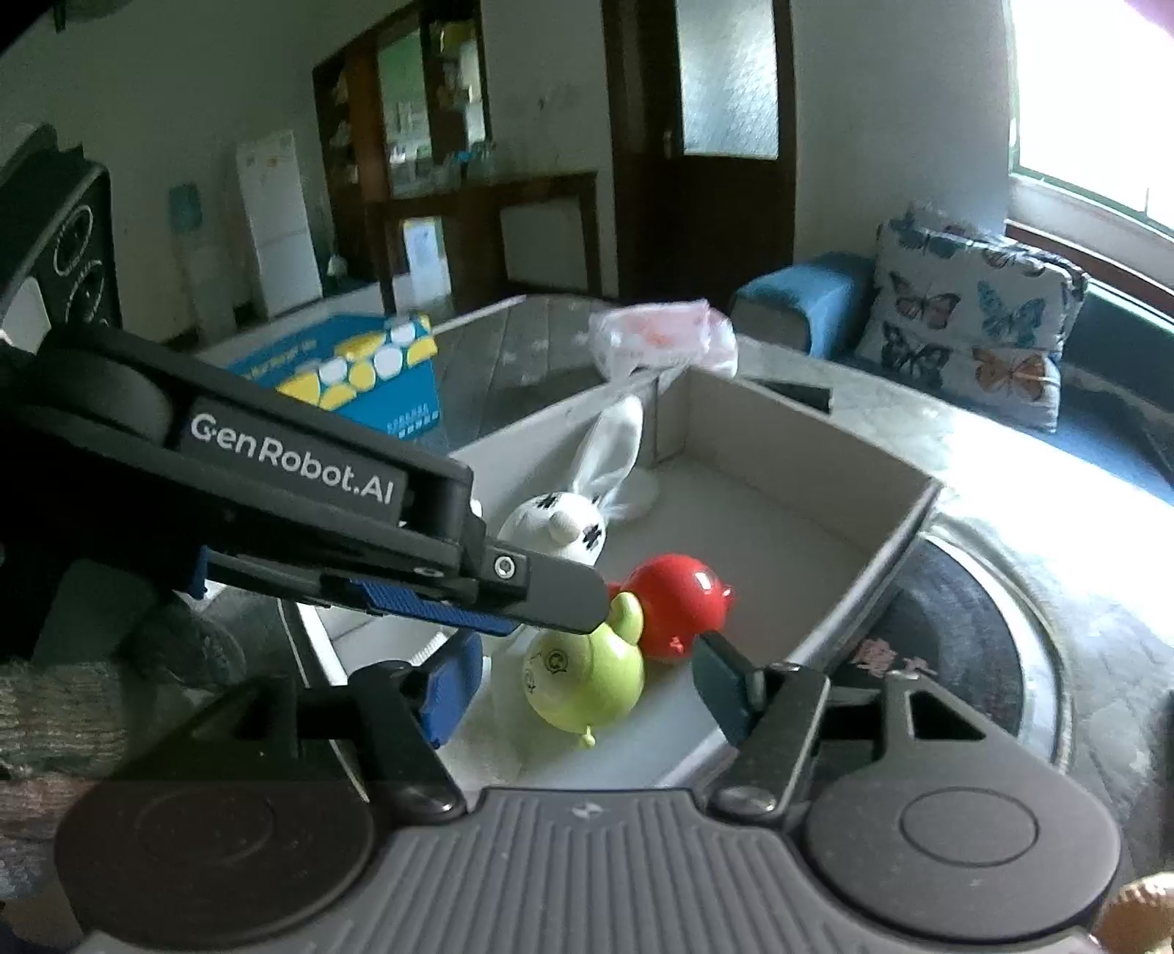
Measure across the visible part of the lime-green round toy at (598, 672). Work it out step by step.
True size: about 4.6 cm
Endpoints: (532, 707), (639, 652)
Size in the image = sqrt((639 - 532)^2 + (707 - 652)^2) = 120 px
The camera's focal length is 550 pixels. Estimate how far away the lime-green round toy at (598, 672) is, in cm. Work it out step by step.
Distance from the camera = focal length * true size / size in the image = 550 * 4.6 / 120 = 21.1 cm
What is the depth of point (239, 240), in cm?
311.5
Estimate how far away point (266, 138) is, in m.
2.719
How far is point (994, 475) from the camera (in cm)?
35.6
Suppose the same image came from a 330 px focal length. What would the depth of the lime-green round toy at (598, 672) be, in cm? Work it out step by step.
Distance from the camera = focal length * true size / size in the image = 330 * 4.6 / 120 = 12.6 cm
